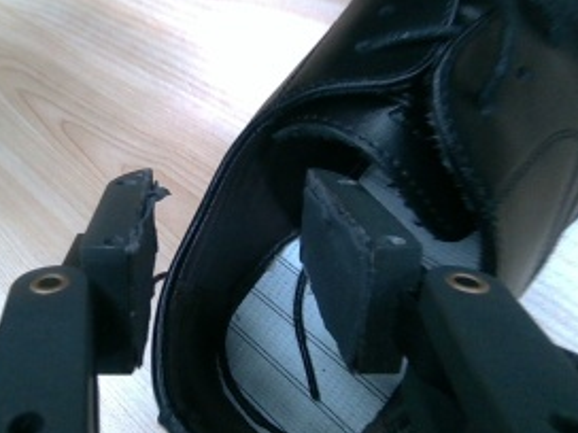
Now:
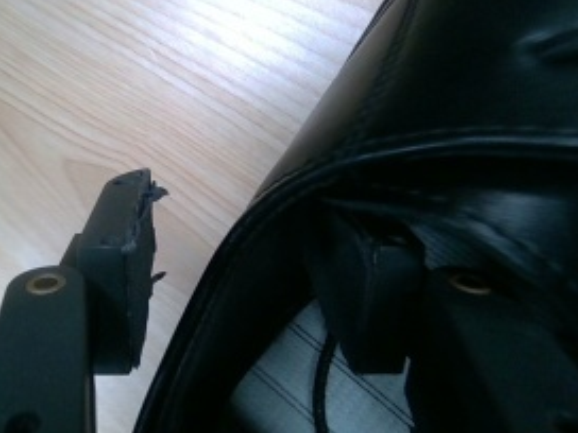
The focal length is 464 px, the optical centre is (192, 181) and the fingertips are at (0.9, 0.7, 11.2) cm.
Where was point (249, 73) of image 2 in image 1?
[258, 96]
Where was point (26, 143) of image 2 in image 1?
[93, 154]
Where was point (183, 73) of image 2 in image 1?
[211, 99]
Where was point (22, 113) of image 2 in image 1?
[91, 133]
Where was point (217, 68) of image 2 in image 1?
[235, 94]
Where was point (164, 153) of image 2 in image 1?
[196, 157]
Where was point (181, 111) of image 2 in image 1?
[209, 126]
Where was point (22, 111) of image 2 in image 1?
[91, 131]
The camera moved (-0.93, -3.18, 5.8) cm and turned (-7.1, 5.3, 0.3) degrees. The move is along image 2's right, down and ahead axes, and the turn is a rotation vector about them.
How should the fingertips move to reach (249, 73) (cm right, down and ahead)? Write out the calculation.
In image 1: (258, 96)
Lens distortion: small
Corrected for the turn = (258, 96) rotated by (7.1, -5.3, -0.3) degrees = (215, 36)
Parallax in y = 36 − 73 = -37 px
Pixels from centre = 36 − 181 = -145 px
Depth = (focal length × move down − pixels from centre × move ahead) ÷ parallax = (464 × (-3.18) − (-145) × 5.8) ÷ (-37) = (-1475.52 − (-841)) ÷ (-37) = -634.52 ÷ (-37) = 17.1 cm
Right of the camera = (x − centre x) × depth ÷ focal length = (249 − 192) × 17.1 ÷ 464 = 2.1 cm
Down from the camera = (y − centre y) × depth ÷ focal length = (73 − 181) × 17.1 ÷ 464 = -4.0 cm
From the fingertips = (right, down, depth) − fingertips = (2.1, -4.0, 17.1) − (0.9, 0.7, 11.2) = (1.2, -4.7, 5.9) cm
Is that point where the fingertips would close? no
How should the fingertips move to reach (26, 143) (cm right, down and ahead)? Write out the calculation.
In image 1: (93, 154)
Lens distortion: small
Corrected for the turn = (93, 154) rotated by (7.1, -5.3, -0.3) degrees = (45, 95)
Parallax in y = 95 − 143 = -48 px
Pixels from centre = 95 − 181 = -86 px
Depth = (focal length × move down − pixels from centre × move ahead) ÷ parallax = (464 × (-3.18) − (-86) × 5.8) ÷ (-48) = (-1475.52 − (-498.8)) ÷ (-48) = -976.72 ÷ (-48) = 20.3 cm
Right of the camera = (x − centre x) × depth ÷ focal length = (26 − 192) × 20.3 ÷ 464 = -7.3 cm
Down from the camera = (y − centre y) × depth ÷ focal length = (143 − 181) × 20.3 ÷ 464 = -1.7 cm
From the fingertips = (right, down, depth) − fingertips = (-7.3, -1.7, 20.3) − (0.9, 0.7, 11.2) = (-8.2, -2.4, 9.1) cm
Is that point where the fingertips would close? no
